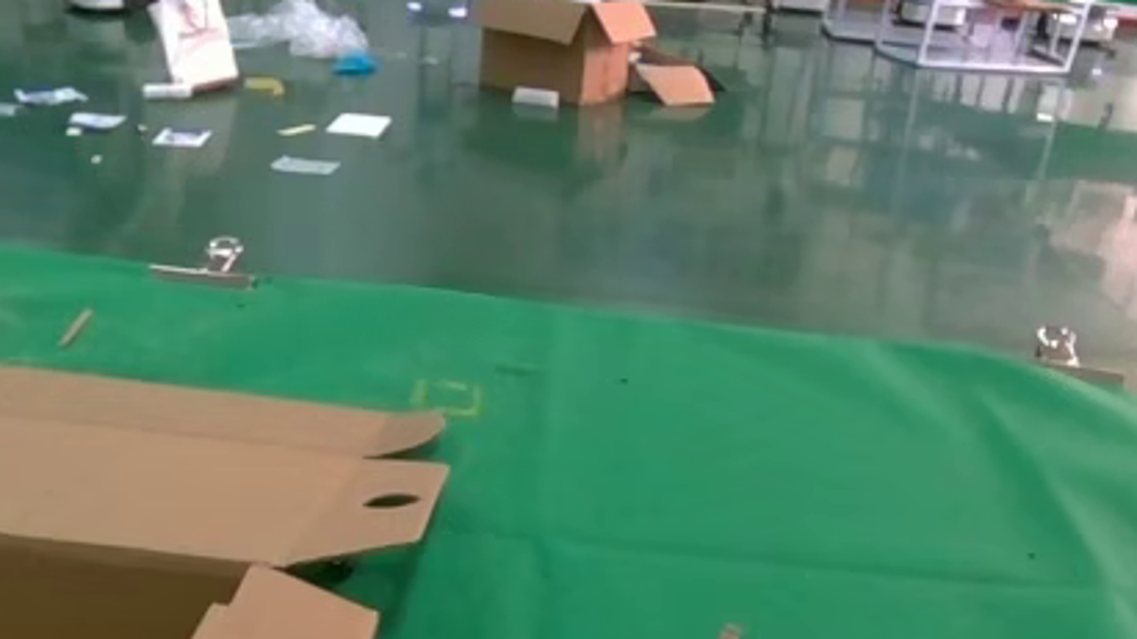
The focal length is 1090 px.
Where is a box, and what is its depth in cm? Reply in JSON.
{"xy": [554, 42], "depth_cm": 393.6}
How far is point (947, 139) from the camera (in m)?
3.967
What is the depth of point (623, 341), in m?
0.701
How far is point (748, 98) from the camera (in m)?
4.225
